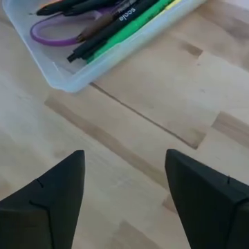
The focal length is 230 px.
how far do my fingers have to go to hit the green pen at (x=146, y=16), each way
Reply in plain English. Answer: Head 2.5 cm to the right, 7.7 cm up and 15.1 cm forward.
